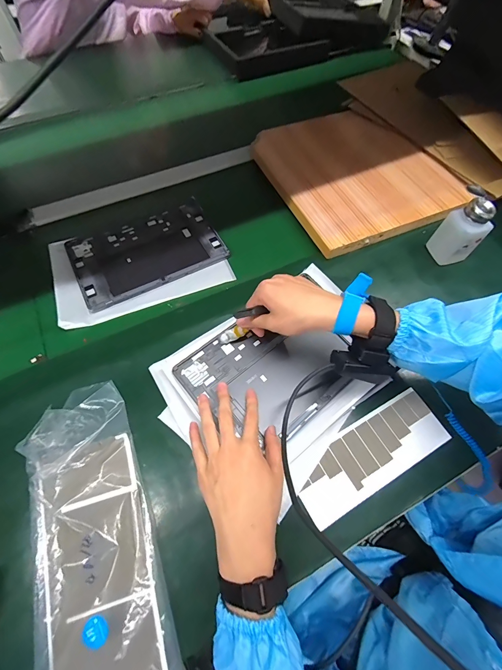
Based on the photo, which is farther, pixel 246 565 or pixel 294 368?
pixel 294 368

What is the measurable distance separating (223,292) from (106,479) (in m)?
0.31

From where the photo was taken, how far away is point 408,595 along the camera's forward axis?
350 mm

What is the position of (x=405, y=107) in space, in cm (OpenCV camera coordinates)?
(33.9, -50.1, 68.4)

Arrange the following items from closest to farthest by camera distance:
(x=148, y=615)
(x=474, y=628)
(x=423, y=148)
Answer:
(x=474, y=628) < (x=148, y=615) < (x=423, y=148)

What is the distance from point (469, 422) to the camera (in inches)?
16.87

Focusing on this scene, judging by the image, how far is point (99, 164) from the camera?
1254 millimetres

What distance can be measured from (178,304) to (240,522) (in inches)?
13.03

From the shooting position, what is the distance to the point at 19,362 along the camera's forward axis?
456 mm

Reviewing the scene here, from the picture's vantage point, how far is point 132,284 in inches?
20.79

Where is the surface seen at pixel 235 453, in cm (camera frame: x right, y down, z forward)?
(-1.7, 12.7, 33.4)

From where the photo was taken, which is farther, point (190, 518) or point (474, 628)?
point (190, 518)

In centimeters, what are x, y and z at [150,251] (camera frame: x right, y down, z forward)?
(-18.2, -15.2, 56.6)

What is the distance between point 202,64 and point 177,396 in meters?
1.18

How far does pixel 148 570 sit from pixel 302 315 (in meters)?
0.33

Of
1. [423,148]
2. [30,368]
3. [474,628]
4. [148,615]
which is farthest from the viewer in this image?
[423,148]

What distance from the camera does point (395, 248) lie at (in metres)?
0.56

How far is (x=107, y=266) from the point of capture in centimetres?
54.5

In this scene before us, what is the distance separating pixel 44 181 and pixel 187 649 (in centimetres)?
145.3

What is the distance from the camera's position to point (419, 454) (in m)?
0.41

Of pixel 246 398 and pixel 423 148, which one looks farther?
pixel 423 148

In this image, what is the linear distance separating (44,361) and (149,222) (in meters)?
0.31

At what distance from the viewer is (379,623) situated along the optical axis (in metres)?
0.35
